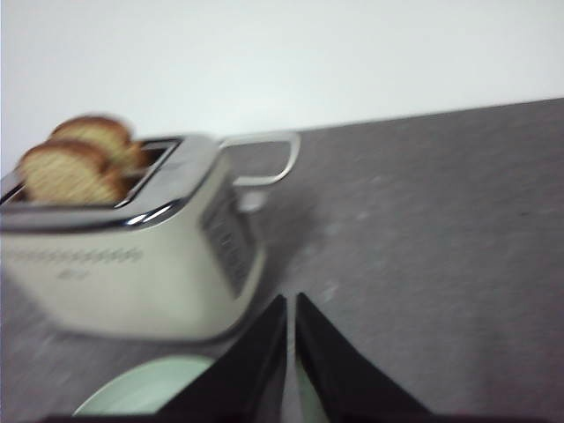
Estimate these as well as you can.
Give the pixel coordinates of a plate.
151,392
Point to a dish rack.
not found
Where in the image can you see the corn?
not in the image
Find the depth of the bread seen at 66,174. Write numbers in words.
fourteen inches
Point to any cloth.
can't see any cloth
